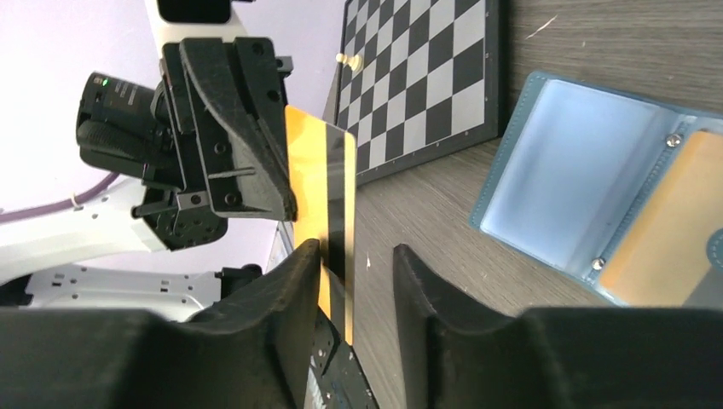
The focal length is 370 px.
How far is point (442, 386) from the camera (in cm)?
6.2
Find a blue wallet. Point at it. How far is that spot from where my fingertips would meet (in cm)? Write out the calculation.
Where the fingertips would meet: at (355, 247), depth ~ 14.9 cm
Blue wallet: at (601, 199), depth ~ 19.1 cm
Forward = object depth - fingertip depth = 19.1 - 14.9 = 4.2 cm
Right of the fingertips ~ 12.8 cm
Down from the fingertips ~ -2.0 cm
Total distance = sqrt(forward**2 + right**2 + down**2) = sqrt(4.2**2 + 12.8**2 + (-2.0)**2) = 13.6 cm
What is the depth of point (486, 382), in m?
0.049
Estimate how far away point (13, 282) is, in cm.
36.6
